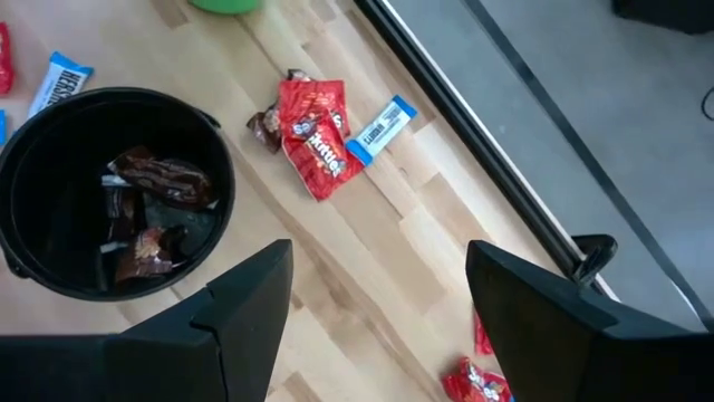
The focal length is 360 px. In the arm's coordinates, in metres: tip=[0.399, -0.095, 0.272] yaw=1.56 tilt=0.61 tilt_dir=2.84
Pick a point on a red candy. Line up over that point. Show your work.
Red candy: at (472, 385)
Where the gripper would land: (311, 274)
Offset right in the picture ≈ 0.169 m
Offset up in the picture ≈ -0.113 m
Picture right, in the arm's axes = (cos(yaw), sin(yaw)) = (cos(1.56), sin(1.56)) = (0.011, 1.000)
Picture up, in the arm's axes = (-sin(yaw), cos(yaw)) = (-1.000, 0.011)
Move = offset right · picture right + offset up · picture up = 0.169 · (0.011, 1.000) + (-0.113) · (-1.000, 0.011) = (0.115, 0.168) m
Target = tip + move = (0.399, -0.095) + (0.115, 0.168) = (0.514, 0.073) m
Distance to move = √(0.115² + 0.168²) = 0.204 m
Already lined up (within 0.02 m)? 0.204 ≥ 0.02, so no
